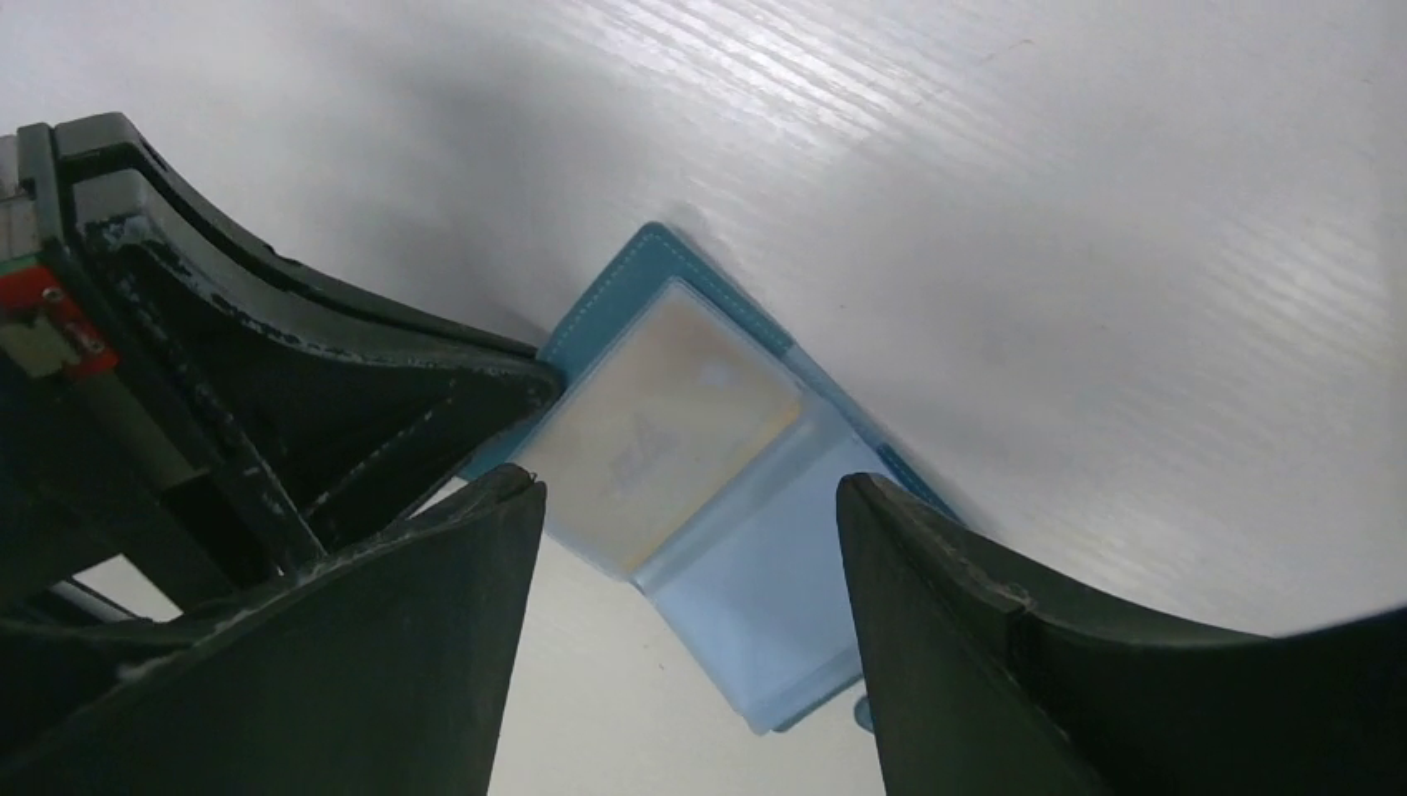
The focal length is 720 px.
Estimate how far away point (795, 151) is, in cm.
20.7
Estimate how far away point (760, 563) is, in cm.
23.9
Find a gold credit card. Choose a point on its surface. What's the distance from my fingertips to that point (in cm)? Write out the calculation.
Where the fingertips would meet: pixel (685, 483), depth: about 14.9 cm
Gold credit card: pixel (686, 398), depth: about 22.2 cm
Forward = object depth - fingertip depth = 22.2 - 14.9 = 7.3 cm
Right of the fingertips: about -0.1 cm
Down from the fingertips: about -1.7 cm
Distance = sqrt(forward^2 + right^2 + down^2) = sqrt(7.3^2 + (-0.1)^2 + (-1.7)^2) = 7.5 cm
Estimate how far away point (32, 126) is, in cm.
13.5
